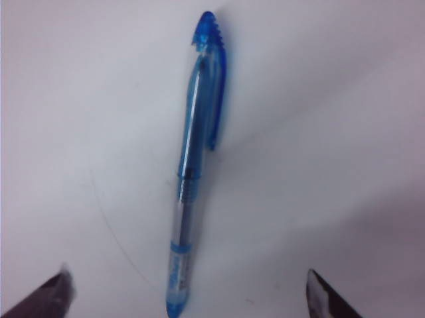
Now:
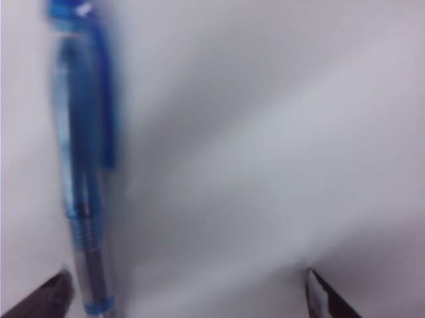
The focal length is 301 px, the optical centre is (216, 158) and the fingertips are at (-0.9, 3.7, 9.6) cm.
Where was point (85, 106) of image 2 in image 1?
[206, 102]
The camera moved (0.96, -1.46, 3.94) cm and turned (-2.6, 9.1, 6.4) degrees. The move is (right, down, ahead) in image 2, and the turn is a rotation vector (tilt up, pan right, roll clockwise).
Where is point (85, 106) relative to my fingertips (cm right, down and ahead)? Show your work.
In image 1: (206, 102)
Lens distortion: small
Without the rotation = (206, 102) rotated by (2.6, -9.1, -6.4) degrees = (150, 91)
Shift in x = 150 − 85 = 65 px
Pixels from centre = 150 − 216 = -66 px
Depth = (focal length × move right − pixels from centre × move ahead) ÷ shift = (301 × 0.96 − (-66) × 3.94) ÷ 65 = (288.96 − (-260.04)) ÷ 65 = 549 ÷ 65 = 8.4 cm
Right of the camera = (x − centre x) × depth ÷ focal length = (85 − 216) × 8.4 ÷ 301 = -3.7 cm
Down from the camera = (y − centre y) × depth ÷ focal length = (106 − 158) × 8.4 ÷ 301 = -1.5 cm
Offset = (right, down, depth) − fingertips = (-3.7, -1.5, 8.4) − (-0.9, 3.7, 9.6) = (-2.8, -5.2, -1.2) cm
Would the fingertips close on that exact spot? no
